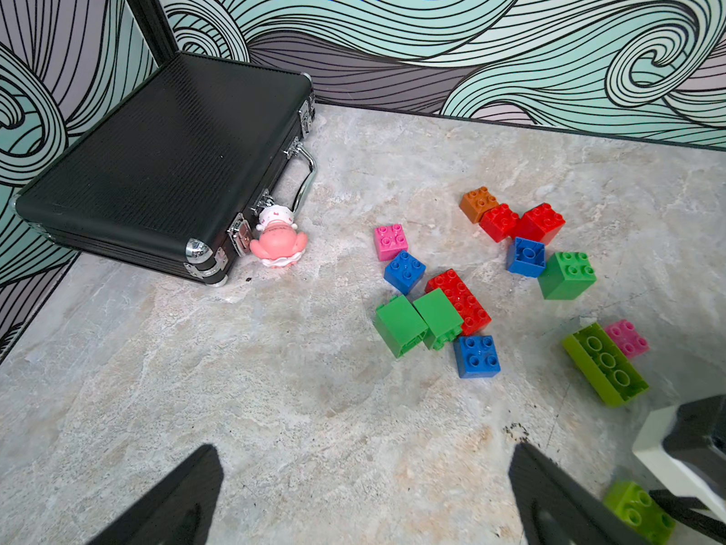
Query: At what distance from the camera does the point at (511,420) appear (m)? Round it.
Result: 0.27 metres
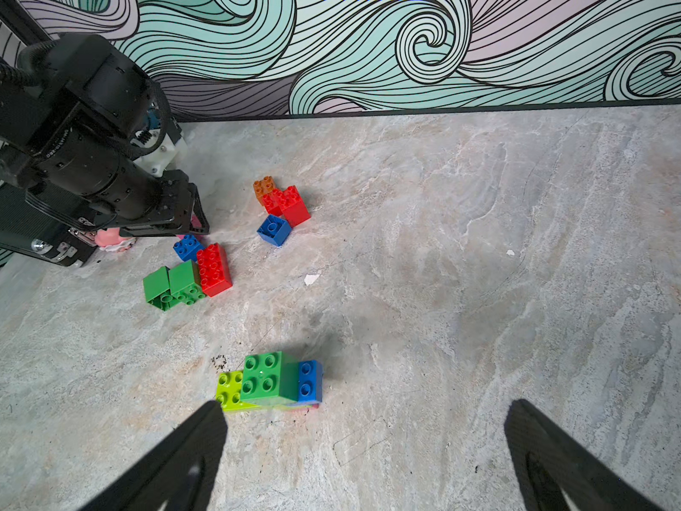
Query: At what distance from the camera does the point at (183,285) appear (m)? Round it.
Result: 0.38 metres
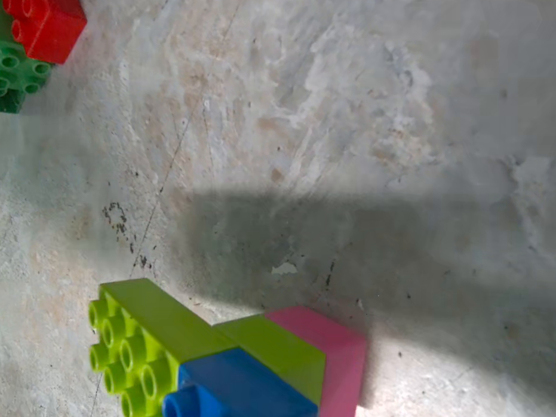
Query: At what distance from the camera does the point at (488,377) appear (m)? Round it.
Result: 0.11 metres
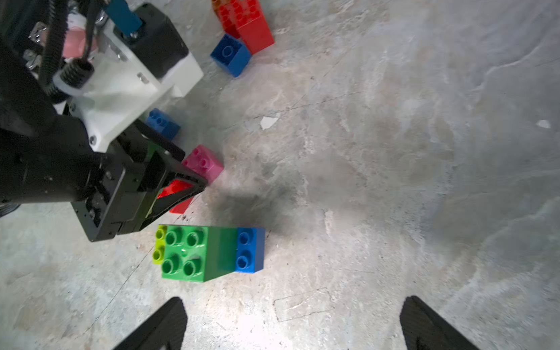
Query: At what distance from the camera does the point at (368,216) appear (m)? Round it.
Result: 0.21 metres
